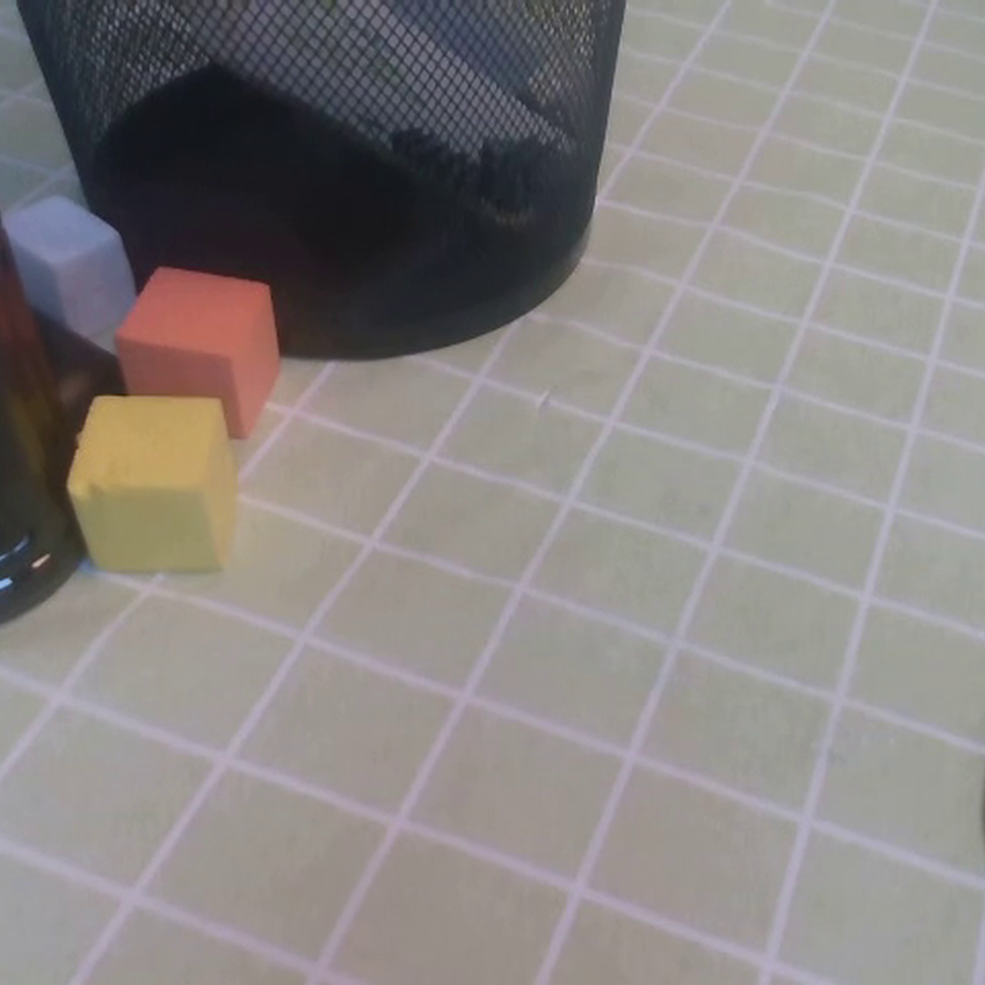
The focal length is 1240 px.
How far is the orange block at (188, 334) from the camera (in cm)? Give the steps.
Physical span ≈ 5.1 cm
Endpoints: (131, 309), (278, 374)
Span in pixels = √((278 - 131)² + (374 - 309)²) = 161 px
Depth = focal length × physical span / span in pixels = 1240 × 5.1 / 161 = 39.3 cm
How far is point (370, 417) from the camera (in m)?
0.419
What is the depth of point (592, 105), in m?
0.441
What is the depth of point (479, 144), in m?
0.409
